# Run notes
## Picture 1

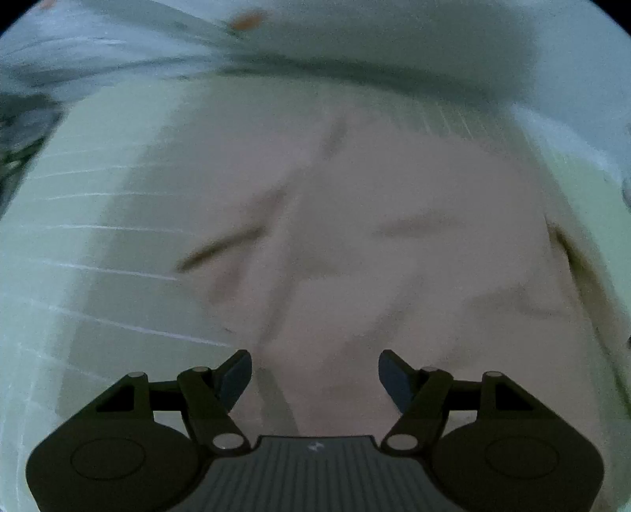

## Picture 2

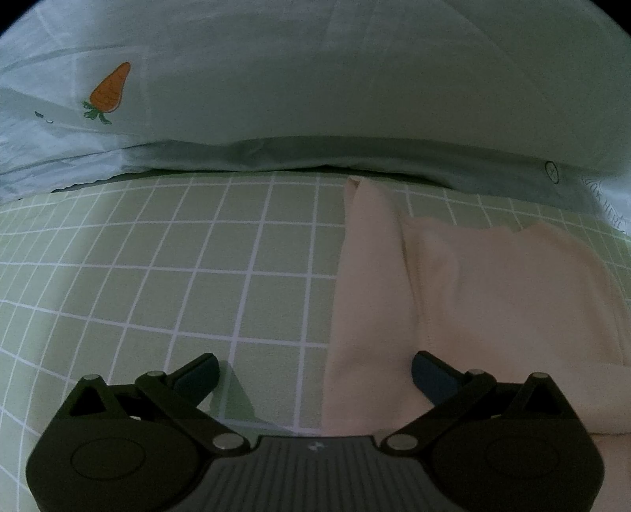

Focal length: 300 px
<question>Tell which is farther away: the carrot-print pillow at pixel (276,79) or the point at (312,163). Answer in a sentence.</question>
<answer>Checking the carrot-print pillow at pixel (276,79) against the point at (312,163), the farther from the camera turns out to be the point at (312,163).</answer>
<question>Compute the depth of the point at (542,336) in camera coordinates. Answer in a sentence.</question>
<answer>The point at (542,336) has a depth from the camera of 156 millimetres.</answer>
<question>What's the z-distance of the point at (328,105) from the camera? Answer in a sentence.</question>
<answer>Measured from the camera, the point at (328,105) is 206 millimetres away.</answer>
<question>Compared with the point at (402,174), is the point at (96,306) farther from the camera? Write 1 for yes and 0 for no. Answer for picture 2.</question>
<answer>0</answer>
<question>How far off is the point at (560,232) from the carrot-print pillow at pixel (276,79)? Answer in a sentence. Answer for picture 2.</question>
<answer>The vector from the carrot-print pillow at pixel (276,79) to the point at (560,232) has a length of 303 millimetres.</answer>
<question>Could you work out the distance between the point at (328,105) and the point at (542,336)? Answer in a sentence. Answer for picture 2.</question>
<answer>The distance of the point at (328,105) from the point at (542,336) is about 234 millimetres.</answer>
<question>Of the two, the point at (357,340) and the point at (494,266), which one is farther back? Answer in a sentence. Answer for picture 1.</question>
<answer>Of the point at (357,340) and the point at (494,266), the more remote from the camera is the point at (494,266).</answer>
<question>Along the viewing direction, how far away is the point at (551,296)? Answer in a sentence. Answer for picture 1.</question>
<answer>The point at (551,296) lies at roughly 242 millimetres from the camera.</answer>
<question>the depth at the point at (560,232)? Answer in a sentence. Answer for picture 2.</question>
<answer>Along the camera's viewing axis, the point at (560,232) is 225 millimetres out.</answer>
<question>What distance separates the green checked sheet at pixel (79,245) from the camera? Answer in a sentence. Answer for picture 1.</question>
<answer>The green checked sheet at pixel (79,245) is at a depth of 226 millimetres.</answer>
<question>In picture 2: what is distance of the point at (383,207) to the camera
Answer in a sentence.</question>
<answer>The point at (383,207) lies at roughly 210 millimetres from the camera.</answer>
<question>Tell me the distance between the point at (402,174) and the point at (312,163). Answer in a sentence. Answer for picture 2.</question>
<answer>Measured point to point, the point at (402,174) and the point at (312,163) are 85 millimetres apart.</answer>
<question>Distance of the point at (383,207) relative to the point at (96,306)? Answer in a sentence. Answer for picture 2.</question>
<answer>In the real scene, the point at (96,306) and the point at (383,207) are separated by 225 millimetres, point to point.</answer>
